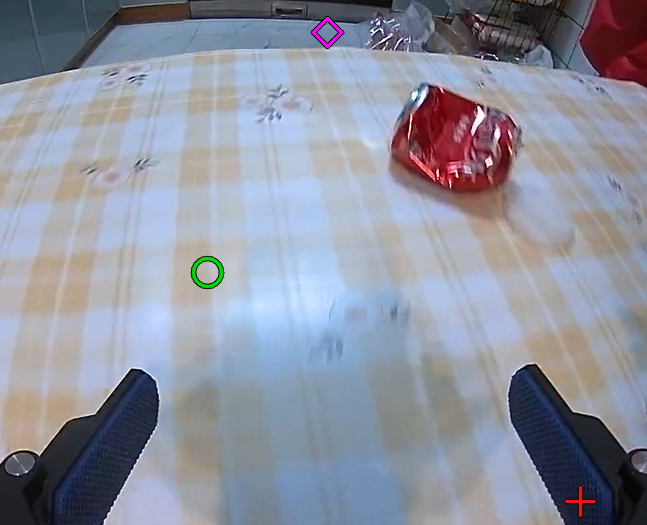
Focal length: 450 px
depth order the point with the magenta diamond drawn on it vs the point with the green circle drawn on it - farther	the point with the magenta diamond drawn on it
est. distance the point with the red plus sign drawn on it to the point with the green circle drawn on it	244 mm
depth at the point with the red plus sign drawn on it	67 mm
